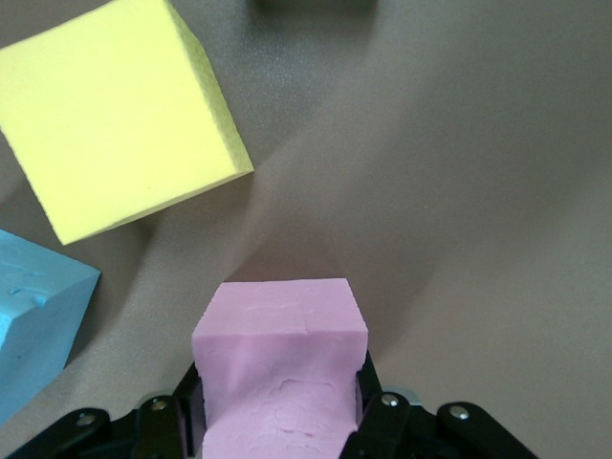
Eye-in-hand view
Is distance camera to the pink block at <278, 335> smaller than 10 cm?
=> No.
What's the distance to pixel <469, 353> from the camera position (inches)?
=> The depth is 7.7 in.
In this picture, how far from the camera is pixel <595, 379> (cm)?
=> Around 20.2 cm.
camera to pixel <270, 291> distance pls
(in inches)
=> Roughly 6.5 in.
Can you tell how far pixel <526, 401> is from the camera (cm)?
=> 20.2 cm, roughly.
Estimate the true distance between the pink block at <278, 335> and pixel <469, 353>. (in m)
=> Around 0.121 m, point to point.
